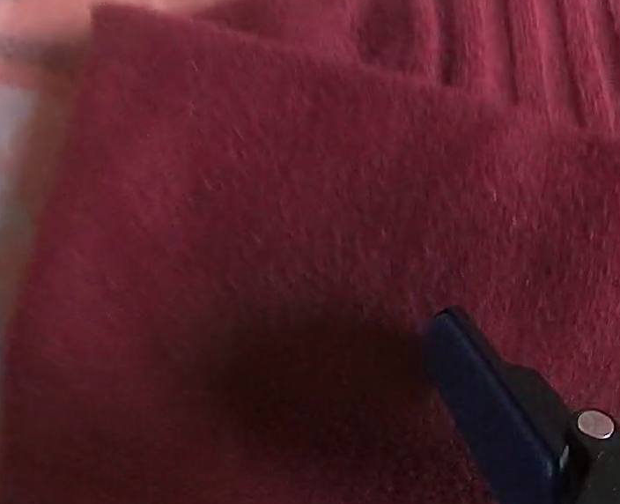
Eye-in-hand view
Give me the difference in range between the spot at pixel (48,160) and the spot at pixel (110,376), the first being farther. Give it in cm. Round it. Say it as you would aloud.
Five centimetres
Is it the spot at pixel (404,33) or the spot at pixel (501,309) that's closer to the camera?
The spot at pixel (501,309)
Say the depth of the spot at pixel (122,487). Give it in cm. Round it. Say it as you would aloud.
Twelve centimetres
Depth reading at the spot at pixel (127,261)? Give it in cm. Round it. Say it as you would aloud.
Fourteen centimetres
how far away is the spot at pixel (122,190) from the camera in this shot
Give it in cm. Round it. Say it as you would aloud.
Fifteen centimetres
